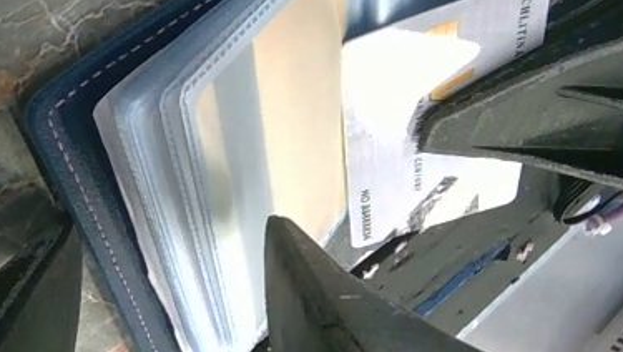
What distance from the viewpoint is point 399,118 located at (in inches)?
7.63

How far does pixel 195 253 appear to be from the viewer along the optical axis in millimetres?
153

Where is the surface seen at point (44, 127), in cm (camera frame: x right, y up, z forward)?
(-4.7, 0.9, 12.1)

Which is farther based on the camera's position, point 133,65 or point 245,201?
point 245,201

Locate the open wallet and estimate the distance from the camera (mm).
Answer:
(102, 176), 134 mm

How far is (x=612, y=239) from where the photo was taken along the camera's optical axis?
56.4cm

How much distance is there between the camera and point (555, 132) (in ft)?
0.679

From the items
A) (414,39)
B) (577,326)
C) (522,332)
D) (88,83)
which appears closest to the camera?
(88,83)

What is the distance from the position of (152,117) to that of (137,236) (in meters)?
0.034

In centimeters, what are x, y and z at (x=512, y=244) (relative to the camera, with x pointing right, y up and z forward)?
(9.4, -3.3, 37.2)

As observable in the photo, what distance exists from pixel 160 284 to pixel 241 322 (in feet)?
0.093

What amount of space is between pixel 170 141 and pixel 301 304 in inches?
1.70

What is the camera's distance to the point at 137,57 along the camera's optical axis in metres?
0.128

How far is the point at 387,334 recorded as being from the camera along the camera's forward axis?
0.298ft

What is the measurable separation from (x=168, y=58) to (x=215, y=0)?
18mm

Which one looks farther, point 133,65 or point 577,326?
point 577,326

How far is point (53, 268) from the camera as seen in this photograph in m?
0.110

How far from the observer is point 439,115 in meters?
0.196

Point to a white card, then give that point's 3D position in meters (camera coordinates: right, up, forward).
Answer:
(397,118), at (0.021, 0.015, 0.193)
